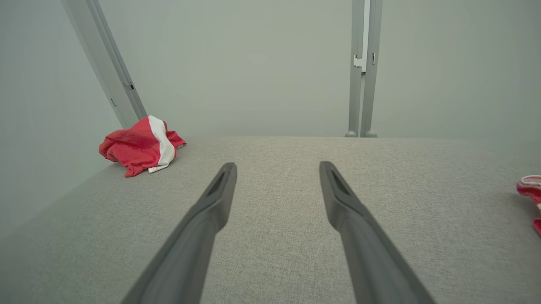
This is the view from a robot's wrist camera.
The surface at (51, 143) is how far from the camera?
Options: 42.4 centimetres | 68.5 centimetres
68.5 centimetres
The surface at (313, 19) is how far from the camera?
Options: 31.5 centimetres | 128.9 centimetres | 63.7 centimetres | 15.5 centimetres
63.7 centimetres
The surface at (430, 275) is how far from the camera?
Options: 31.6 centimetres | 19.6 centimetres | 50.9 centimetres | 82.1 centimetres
19.6 centimetres
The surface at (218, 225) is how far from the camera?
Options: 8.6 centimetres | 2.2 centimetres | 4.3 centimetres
8.6 centimetres
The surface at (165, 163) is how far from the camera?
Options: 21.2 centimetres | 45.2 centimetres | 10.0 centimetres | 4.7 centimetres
45.2 centimetres
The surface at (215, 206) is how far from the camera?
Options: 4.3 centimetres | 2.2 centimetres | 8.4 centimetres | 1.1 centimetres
8.4 centimetres
